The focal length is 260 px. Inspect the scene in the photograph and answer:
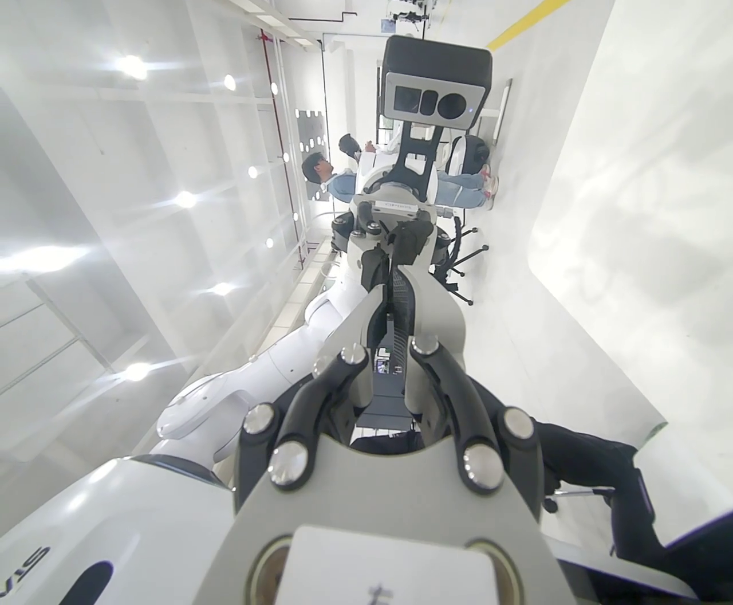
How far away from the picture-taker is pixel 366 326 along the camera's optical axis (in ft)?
0.327

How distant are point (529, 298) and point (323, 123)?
6.476 metres

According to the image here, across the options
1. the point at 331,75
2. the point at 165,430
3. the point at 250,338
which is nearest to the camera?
the point at 165,430

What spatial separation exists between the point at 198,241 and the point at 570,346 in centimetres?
514.1

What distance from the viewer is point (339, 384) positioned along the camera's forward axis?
3.06 inches

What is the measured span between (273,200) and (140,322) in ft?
10.927

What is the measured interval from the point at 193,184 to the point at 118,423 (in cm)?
362.2

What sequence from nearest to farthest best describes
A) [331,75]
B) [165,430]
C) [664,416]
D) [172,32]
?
[664,416] < [165,430] < [172,32] < [331,75]

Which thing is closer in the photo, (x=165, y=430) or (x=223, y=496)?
(x=223, y=496)

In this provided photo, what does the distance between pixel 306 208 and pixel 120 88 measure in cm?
367.6

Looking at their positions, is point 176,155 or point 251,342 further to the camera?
point 251,342

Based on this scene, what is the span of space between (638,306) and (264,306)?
618.8 cm

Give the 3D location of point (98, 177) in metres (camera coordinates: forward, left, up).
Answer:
(3.114, 3.546, 1.286)

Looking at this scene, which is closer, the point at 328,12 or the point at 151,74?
the point at 151,74

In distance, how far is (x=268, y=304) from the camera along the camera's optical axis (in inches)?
224.89

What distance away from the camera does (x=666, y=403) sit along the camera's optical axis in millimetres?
201

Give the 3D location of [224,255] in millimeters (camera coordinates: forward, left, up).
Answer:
(4658, 3004, 499)

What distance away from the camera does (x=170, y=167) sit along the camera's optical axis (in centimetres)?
381.2

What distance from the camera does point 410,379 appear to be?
0.091m

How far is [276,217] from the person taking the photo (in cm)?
586.5

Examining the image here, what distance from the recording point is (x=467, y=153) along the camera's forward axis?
242.7cm

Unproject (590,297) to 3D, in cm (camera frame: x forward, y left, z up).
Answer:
(28.3, -22.4, -1.6)

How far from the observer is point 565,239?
1.087ft
